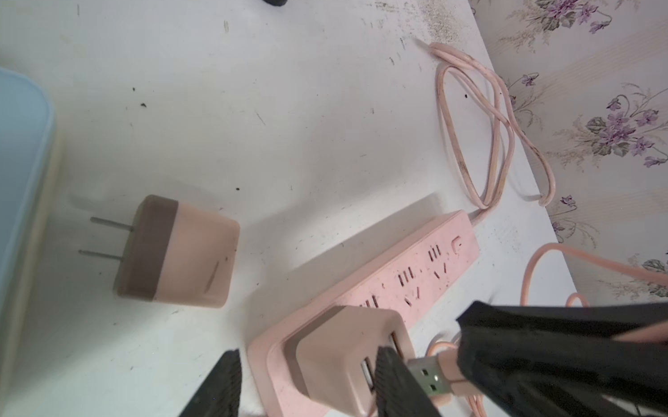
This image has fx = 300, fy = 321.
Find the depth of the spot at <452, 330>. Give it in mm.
Looks like 292 mm.
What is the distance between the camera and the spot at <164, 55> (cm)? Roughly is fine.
Estimated at 16 cm.
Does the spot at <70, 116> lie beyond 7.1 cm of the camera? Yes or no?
Yes.
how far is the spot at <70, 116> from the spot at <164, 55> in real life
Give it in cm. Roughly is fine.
Close to 6 cm.
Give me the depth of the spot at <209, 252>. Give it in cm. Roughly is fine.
It's about 13 cm away.
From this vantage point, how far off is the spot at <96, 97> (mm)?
Somewhere near 137 mm.
